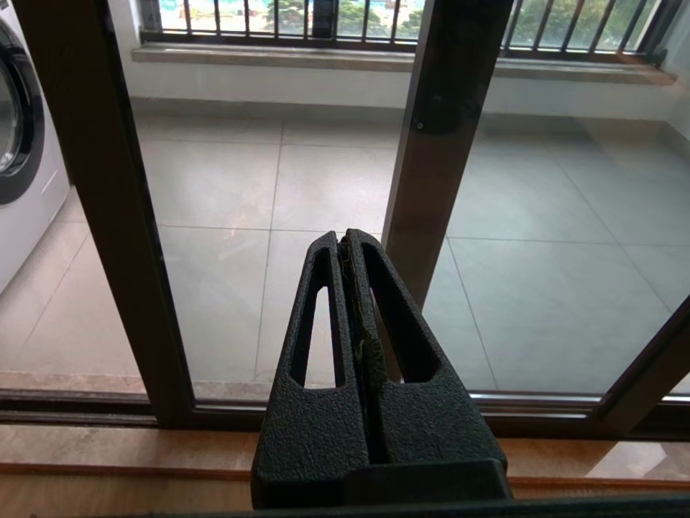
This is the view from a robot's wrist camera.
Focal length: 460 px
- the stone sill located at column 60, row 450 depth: 88.4cm
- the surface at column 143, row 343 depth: 75.9cm
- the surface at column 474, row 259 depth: 68.4cm
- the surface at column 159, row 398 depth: 88.6cm
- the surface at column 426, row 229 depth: 64.2cm
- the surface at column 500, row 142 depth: 54.8cm
